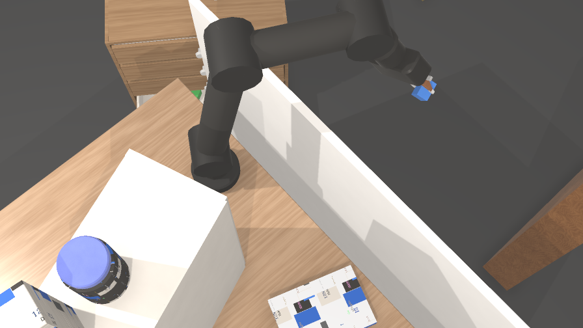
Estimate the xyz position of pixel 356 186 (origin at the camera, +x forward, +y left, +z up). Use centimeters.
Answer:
(144.7, -14.3, -4.9)

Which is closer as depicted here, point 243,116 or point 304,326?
point 304,326

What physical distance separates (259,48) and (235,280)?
595 mm

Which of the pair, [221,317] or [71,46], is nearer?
[221,317]

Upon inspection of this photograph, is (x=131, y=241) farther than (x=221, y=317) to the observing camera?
No

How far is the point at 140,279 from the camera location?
104.5cm

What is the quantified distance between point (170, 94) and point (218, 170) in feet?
1.051

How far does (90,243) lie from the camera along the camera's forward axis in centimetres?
93.9

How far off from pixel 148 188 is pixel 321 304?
56.3 centimetres

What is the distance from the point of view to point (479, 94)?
2.619 metres

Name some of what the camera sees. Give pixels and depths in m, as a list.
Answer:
- jar [93,269]: 0.926 m

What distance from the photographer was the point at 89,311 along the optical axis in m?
1.027

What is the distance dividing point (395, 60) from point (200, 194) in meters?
0.466

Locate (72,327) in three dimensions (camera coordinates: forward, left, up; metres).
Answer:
(0.941, 0.310, -0.231)

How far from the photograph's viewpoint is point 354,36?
1.175 meters

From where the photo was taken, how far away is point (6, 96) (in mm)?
2614

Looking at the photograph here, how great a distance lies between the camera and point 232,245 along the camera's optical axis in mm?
1294

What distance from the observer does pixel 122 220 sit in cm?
108.1
